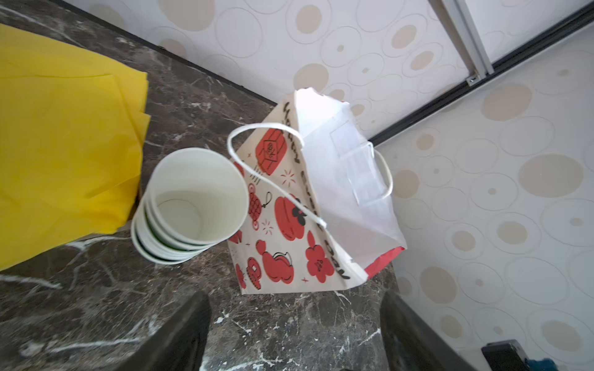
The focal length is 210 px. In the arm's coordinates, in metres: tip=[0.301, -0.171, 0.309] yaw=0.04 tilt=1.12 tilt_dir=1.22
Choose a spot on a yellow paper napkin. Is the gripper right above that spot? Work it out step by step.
Yellow paper napkin: at (64, 144)
Spot straight below the gripper: (164, 309)
Error right in the picture ≈ -0.164 m
Error up in the picture ≈ 0.163 m
Picture right, in the arm's axes = (cos(yaw), sin(yaw)) = (cos(0.04), sin(0.04)) = (0.999, 0.040)
Picture up, in the arm's axes = (-sin(yaw), cos(yaw)) = (-0.040, 0.999)
Move = error right * picture right + error up * picture up = -0.164 * (0.999, 0.040) + 0.163 * (-0.040, 0.999) = (-0.170, 0.156) m
New position = tip + move = (0.301, -0.171) + (-0.170, 0.156) = (0.131, -0.015) m
Length of the move = sqrt((-0.170)^2 + 0.156^2) = 0.231 m
Lined up (within 0.02 m)? 0.231 >= 0.02, so no
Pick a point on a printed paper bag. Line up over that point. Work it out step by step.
Printed paper bag: at (279, 225)
Spot straight below the gripper: (164, 309)
Error right in the picture ≈ 0.082 m
Error up in the picture ≈ 0.091 m
Picture right, in the arm's axes = (cos(yaw), sin(yaw)) = (cos(0.04), sin(0.04)) = (0.999, 0.040)
Picture up, in the arm's axes = (-sin(yaw), cos(yaw)) = (-0.040, 0.999)
Move = error right * picture right + error up * picture up = 0.082 * (0.999, 0.040) + 0.091 * (-0.040, 0.999) = (0.078, 0.094) m
New position = tip + move = (0.301, -0.171) + (0.078, 0.094) = (0.379, -0.077) m
Length of the move = sqrt(0.078^2 + 0.094^2) = 0.122 m
Lined up to begin with (within 0.02 m)? 0.122 >= 0.02, so no
